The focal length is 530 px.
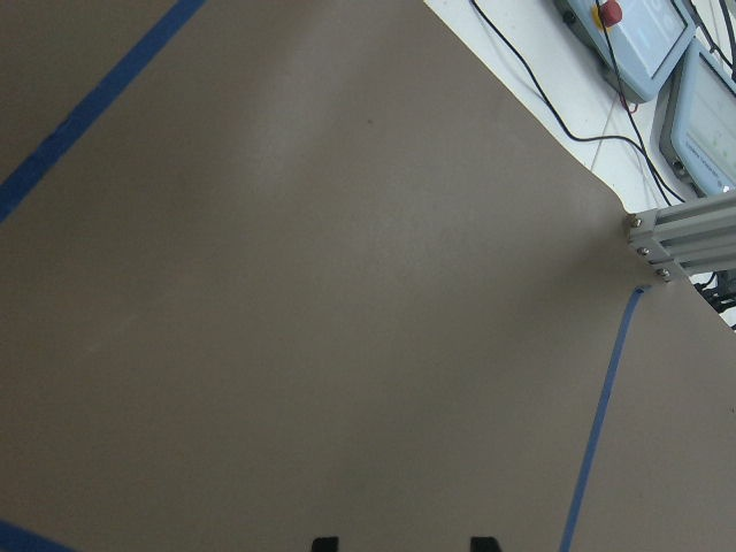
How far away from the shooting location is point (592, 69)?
674mm

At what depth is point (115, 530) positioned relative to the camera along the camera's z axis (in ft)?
0.76

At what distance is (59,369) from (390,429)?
175mm

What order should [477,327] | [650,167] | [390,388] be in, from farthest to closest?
1. [650,167]
2. [477,327]
3. [390,388]

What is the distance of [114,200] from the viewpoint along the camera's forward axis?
0.837ft

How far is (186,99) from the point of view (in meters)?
0.28

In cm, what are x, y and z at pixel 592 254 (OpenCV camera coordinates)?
(18.5, -2.0, 44.2)

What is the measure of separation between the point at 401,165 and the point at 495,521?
0.24 m

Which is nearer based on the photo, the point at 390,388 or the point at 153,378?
the point at 153,378

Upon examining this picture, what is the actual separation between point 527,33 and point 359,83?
1.202 feet

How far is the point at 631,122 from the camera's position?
2.293 ft

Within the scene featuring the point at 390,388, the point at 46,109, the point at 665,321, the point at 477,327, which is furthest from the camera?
the point at 665,321

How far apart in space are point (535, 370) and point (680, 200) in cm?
49.5

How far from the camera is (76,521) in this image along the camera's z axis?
0.23 m

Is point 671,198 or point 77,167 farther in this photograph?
point 671,198

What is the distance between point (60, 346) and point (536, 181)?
343mm

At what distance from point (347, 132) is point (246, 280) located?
4.58 inches

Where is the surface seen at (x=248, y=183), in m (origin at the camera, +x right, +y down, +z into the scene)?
(-0.065, -0.052, 0.293)

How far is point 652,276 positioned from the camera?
48.3 centimetres

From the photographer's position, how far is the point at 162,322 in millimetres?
258

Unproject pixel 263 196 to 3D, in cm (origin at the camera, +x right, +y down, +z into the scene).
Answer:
(-5.8, -4.6, 29.6)

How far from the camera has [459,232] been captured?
0.37 meters
